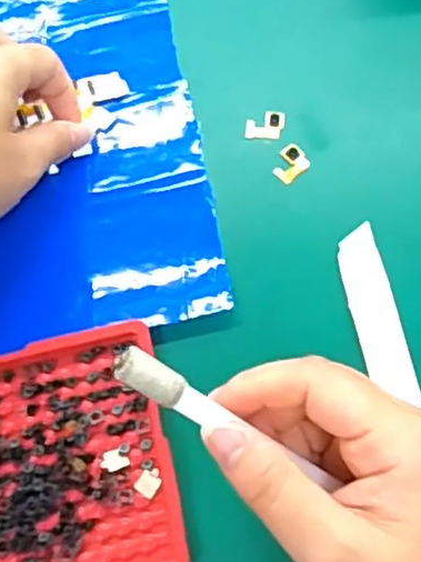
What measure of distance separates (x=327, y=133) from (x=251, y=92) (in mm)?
44

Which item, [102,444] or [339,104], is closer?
[102,444]

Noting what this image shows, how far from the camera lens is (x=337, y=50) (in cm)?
36.1

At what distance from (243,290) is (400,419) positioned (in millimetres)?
112

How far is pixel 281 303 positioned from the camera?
0.314 metres

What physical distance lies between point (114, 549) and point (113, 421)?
0.047 m

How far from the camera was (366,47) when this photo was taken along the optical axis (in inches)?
14.15

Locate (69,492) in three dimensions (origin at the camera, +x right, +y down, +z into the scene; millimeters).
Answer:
(-53, 80, 288)

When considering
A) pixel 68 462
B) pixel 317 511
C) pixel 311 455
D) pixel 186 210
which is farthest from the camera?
pixel 186 210

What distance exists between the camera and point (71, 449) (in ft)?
0.962

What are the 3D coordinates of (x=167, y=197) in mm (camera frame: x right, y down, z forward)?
(-20, -40, 338)

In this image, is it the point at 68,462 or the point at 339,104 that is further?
the point at 339,104

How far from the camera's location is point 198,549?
0.281m

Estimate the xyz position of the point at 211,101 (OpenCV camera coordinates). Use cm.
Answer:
(0.1, -8.9, 35.0)

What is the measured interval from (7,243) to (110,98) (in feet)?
0.284

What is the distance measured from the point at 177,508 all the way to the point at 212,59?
215mm

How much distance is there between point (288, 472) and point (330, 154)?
170 mm

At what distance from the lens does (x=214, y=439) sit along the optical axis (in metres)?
0.226

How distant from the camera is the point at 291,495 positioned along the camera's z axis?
0.714 feet

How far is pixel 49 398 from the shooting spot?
30.3cm

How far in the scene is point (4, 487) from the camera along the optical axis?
290 mm

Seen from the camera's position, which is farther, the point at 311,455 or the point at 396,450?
the point at 311,455

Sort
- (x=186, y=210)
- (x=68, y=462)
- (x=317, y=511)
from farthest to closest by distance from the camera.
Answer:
(x=186, y=210), (x=68, y=462), (x=317, y=511)
